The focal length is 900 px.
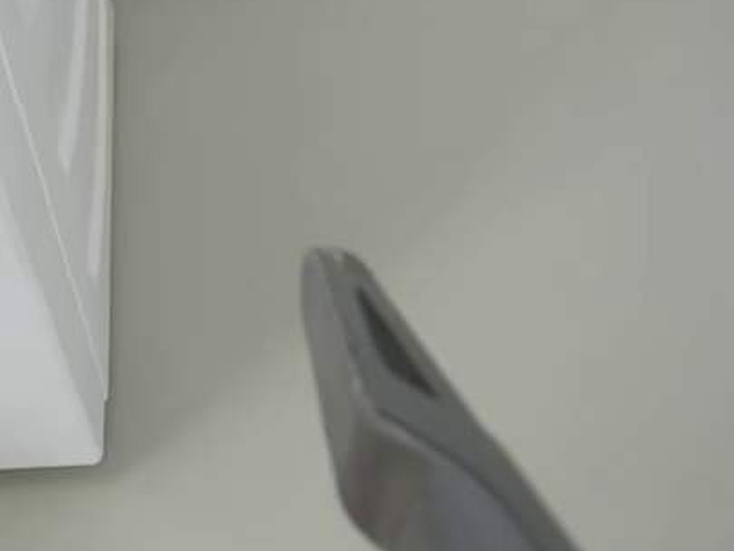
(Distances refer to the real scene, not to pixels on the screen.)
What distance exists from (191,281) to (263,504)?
0.581 ft

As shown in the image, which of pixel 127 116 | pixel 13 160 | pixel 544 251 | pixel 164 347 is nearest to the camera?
pixel 13 160

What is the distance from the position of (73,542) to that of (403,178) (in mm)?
364

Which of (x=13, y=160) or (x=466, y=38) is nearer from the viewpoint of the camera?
(x=13, y=160)

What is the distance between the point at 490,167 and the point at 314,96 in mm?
155

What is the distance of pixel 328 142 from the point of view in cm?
73.2

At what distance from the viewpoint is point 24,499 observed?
53.0cm

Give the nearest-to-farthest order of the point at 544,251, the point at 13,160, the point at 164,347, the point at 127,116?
1. the point at 13,160
2. the point at 164,347
3. the point at 544,251
4. the point at 127,116

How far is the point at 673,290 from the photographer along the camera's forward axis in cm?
65.7

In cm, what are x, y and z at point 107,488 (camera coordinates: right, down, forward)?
(-15.8, 13.3, 54.0)

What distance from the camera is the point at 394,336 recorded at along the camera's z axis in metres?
0.101

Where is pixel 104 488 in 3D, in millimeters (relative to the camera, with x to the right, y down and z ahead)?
(-160, 133, 540)

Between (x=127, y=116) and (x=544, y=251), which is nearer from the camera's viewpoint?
(x=544, y=251)

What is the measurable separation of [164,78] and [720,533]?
0.529 metres

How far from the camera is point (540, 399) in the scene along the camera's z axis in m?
0.600

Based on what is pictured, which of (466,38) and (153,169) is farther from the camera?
(466,38)

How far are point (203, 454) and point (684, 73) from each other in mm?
497

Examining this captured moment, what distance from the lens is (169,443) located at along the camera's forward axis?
1.846ft

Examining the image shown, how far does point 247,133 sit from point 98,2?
0.564 feet

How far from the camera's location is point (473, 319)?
0.634 meters

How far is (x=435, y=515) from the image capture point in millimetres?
84

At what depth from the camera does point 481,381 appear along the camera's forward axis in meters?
0.605

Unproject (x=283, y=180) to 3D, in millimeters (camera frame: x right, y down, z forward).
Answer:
(-65, -75, 706)
